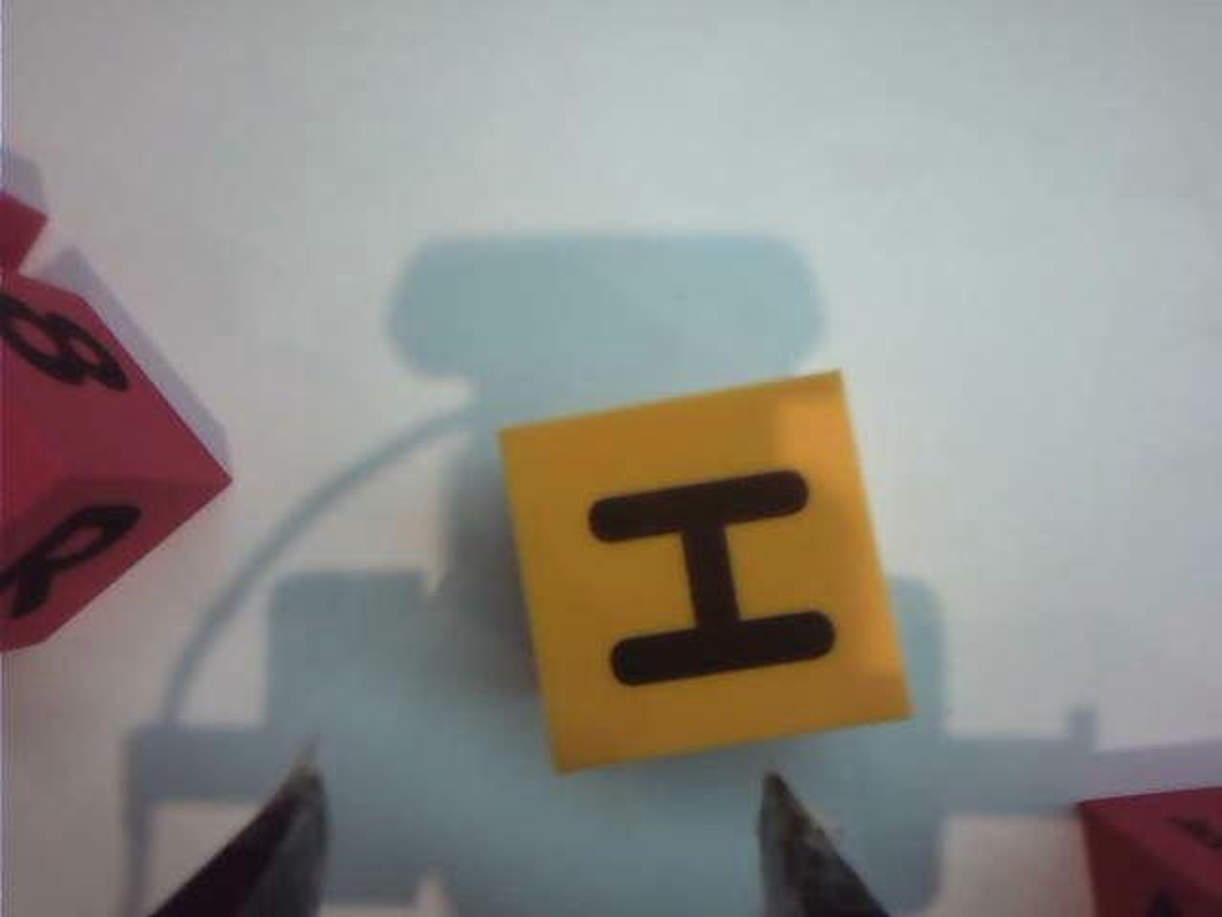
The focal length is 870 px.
<question>Can I get the width of the yellow block?
(1) 0.023 metres
(2) 0.049 metres</question>
<answer>2</answer>
<question>What's the camera's distance to the yellow block?
(1) 0.121 metres
(2) 0.069 metres</question>
<answer>1</answer>
